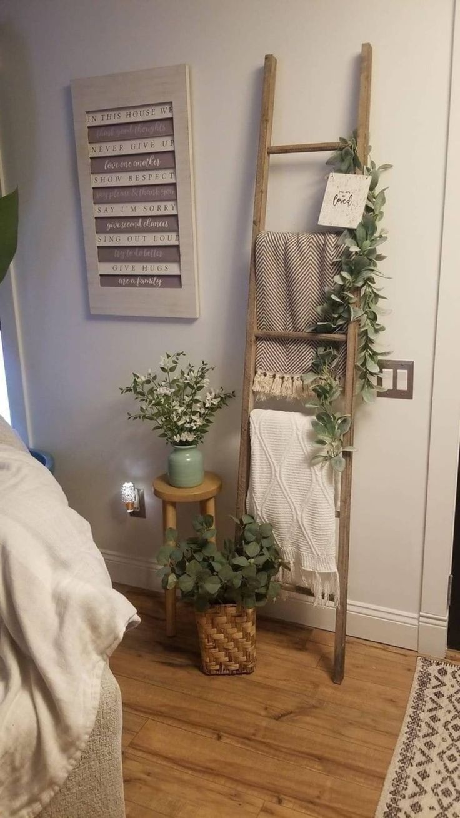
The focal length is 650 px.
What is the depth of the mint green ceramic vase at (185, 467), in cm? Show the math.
Endpoints: (185, 446), (185, 488)
True size ≈ 13.9 cm
Apparent size = 488 − 446 = 42 px
Depth = focal length × true size ÷ apparent size = 650 × 13.9 ÷ 42 = 215.1 cm
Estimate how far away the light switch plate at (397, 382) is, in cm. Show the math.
Endpoints: (395, 360), (395, 399)
True size ≈ 11.9 cm
Apparent size = 399 − 360 = 39 px
Depth = focal length × true size ÷ apparent size = 650 × 11.9 ÷ 39 = 198.3 cm
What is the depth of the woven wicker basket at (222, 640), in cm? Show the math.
Endpoints: (226, 604), (226, 675)
True size ≈ 21.6 cm
Apparent size = 675 − 604 = 71 px
Depth = focal length × true size ÷ apparent size = 650 × 21.6 ÷ 71 = 197.7 cm
